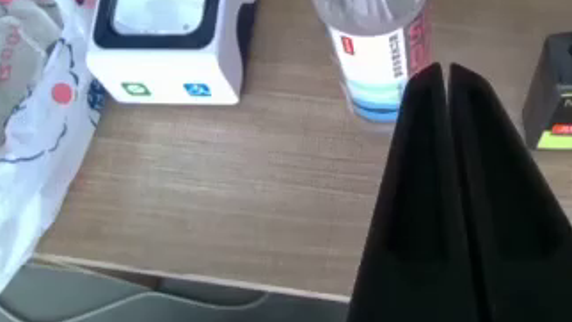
1. Check whether the spot at (9, 41) lies at a greater depth than the spot at (96, 297).
nope
2. Is the gap between the camera and the spot at (73, 225) smaller than 20 cm?
nope
3. Need to know if the spot at (537, 9) is further from the camera than the spot at (256, 315).
nope
